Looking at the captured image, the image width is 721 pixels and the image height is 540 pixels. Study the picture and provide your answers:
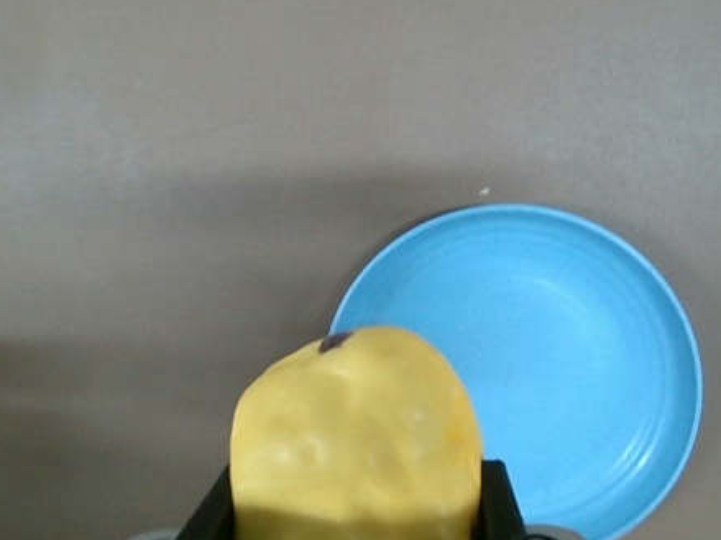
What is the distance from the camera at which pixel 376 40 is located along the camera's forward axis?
339mm

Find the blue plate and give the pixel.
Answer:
(583, 355)

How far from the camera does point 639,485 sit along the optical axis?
325 millimetres

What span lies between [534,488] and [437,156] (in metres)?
0.191

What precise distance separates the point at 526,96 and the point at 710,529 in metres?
0.258

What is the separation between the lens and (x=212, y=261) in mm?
381

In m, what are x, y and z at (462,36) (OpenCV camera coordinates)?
(0.054, -0.123, 0.328)

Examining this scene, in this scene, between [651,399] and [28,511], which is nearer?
[651,399]

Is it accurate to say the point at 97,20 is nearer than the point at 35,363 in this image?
Yes

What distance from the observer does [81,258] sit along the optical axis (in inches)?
15.76

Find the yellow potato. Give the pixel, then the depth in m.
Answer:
(353, 476), 0.125 m

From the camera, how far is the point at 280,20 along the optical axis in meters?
0.349

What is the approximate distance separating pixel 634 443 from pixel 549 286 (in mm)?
96

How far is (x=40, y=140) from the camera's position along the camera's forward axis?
39.4 centimetres

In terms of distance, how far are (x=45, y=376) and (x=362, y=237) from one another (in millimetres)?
228

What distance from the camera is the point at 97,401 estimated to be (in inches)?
16.29

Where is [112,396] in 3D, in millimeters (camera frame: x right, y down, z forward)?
(-155, 79, 411)

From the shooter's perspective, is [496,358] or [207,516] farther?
[496,358]

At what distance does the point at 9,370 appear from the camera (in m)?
0.425
